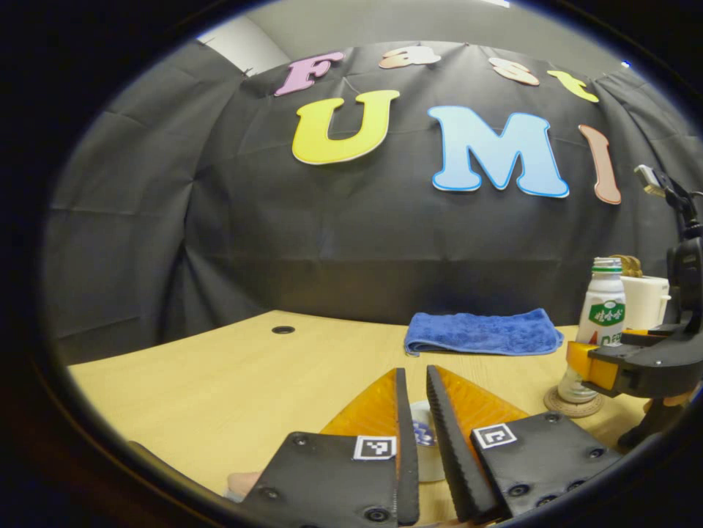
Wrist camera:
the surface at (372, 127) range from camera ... 58.6 cm
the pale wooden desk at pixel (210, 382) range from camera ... 28.3 cm
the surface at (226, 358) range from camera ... 38.7 cm
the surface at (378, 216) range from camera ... 60.6 cm
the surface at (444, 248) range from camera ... 55.0 cm
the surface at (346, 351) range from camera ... 46.6 cm
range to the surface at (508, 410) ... 6.6 cm
